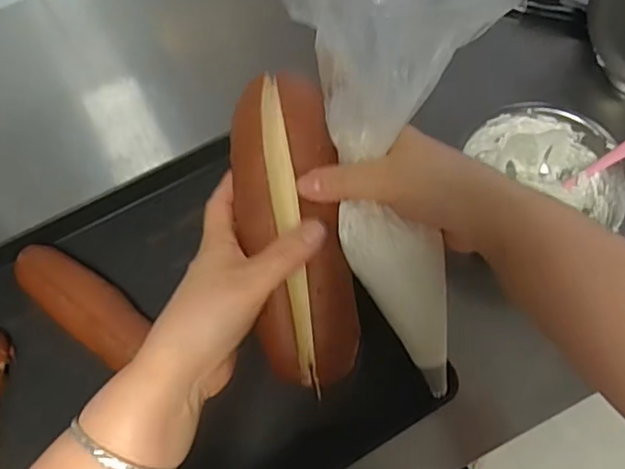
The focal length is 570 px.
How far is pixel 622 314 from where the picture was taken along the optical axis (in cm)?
30.8

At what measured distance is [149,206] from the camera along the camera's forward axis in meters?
0.675

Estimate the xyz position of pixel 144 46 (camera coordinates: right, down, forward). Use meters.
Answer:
(-0.276, -0.311, 0.965)

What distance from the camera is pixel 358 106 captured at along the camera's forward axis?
31.2 cm

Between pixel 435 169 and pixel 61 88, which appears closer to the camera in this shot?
pixel 435 169

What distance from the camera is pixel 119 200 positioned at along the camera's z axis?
0.677m

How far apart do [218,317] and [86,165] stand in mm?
765

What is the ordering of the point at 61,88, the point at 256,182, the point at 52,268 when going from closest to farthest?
the point at 256,182, the point at 52,268, the point at 61,88

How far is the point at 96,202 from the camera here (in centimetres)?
67.1

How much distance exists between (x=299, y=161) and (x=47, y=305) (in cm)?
39.4

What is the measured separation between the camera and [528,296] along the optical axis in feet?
1.117

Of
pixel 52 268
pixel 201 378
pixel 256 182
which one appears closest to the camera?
pixel 201 378

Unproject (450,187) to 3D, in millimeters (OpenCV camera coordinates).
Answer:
(80, -27, 324)

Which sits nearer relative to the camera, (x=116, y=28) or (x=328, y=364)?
(x=328, y=364)

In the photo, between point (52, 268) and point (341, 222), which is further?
point (52, 268)

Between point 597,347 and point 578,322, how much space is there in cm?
1.8

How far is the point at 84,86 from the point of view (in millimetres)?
942

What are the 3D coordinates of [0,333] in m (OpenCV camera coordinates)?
(-0.336, 0.107, 0.628)

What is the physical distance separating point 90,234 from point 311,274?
1.325 ft

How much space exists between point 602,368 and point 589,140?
38.8cm

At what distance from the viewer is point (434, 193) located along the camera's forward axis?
32.8 centimetres

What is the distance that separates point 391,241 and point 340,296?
5.0 centimetres

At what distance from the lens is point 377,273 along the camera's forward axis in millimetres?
349
